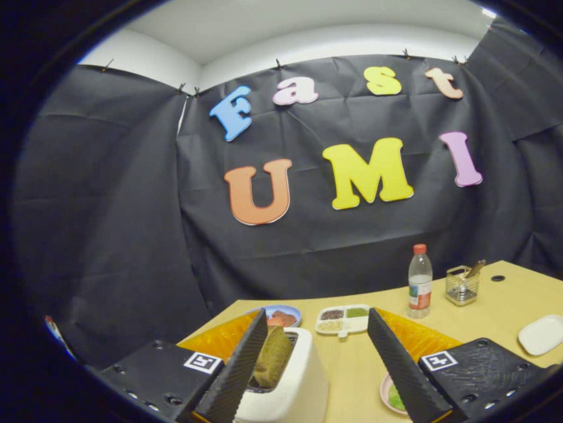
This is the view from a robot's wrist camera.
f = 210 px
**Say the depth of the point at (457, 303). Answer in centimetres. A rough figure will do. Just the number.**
35

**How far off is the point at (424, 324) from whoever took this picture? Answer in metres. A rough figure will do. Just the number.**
0.35

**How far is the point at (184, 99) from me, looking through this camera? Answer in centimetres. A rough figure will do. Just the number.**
104

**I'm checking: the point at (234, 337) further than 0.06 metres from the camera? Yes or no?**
yes

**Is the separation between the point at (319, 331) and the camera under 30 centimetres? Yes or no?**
no

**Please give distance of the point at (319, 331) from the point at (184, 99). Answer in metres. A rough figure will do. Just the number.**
1.51

